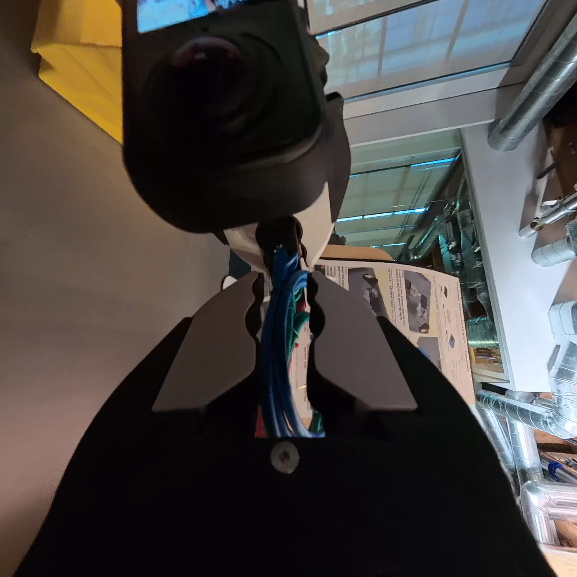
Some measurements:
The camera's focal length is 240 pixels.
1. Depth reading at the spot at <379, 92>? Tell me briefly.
That's 2.84 m.
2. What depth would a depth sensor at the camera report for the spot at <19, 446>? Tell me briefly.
The camera is 0.18 m from the spot at <19, 446>.
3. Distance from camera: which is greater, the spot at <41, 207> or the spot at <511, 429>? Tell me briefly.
the spot at <511, 429>
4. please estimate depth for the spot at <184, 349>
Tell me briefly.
It's 0.08 m away.
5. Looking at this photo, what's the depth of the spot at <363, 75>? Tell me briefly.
Close to 2.68 m.
